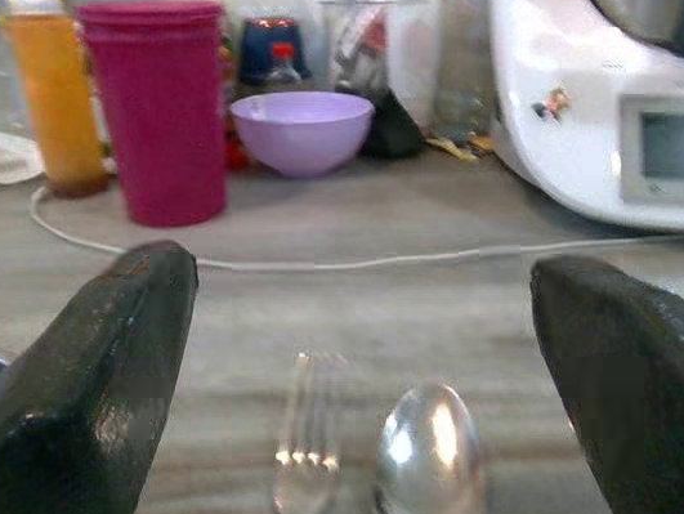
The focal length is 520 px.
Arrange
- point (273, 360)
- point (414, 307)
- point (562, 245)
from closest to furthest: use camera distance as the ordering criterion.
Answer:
point (273, 360), point (414, 307), point (562, 245)

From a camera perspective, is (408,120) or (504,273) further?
(408,120)

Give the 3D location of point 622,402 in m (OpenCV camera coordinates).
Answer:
(0.039, 0.020, 0.075)

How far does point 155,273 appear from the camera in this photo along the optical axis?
78mm

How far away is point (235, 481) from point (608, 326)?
0.169 metres

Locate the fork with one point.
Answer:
[304, 446]

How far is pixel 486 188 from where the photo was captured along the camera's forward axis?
49.4 cm

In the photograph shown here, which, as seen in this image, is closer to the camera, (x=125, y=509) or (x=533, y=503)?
(x=125, y=509)

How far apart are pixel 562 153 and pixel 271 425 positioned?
0.301 m

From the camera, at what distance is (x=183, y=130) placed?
380mm

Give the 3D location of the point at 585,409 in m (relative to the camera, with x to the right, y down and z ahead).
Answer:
(0.039, 0.024, 0.086)

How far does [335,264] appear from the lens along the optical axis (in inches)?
14.20

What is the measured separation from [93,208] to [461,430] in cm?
37.4

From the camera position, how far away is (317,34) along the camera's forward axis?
0.601 meters

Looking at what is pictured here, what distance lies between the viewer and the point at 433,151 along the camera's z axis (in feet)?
1.933

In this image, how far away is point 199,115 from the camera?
38.2cm

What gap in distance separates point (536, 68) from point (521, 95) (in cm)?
2.8

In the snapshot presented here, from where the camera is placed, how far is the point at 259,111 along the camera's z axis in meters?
0.540
